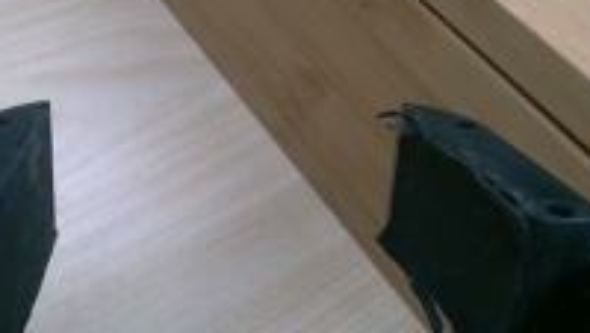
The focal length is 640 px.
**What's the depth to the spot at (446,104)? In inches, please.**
Approximately 6.0 in

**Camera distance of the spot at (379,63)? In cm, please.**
Approximately 16.2 cm

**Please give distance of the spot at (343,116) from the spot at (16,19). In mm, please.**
Approximately 116 mm

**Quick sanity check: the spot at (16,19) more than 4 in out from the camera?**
Yes

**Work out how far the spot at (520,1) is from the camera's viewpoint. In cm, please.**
Approximately 13.5 cm

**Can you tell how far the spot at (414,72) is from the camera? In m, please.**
Approximately 0.155 m

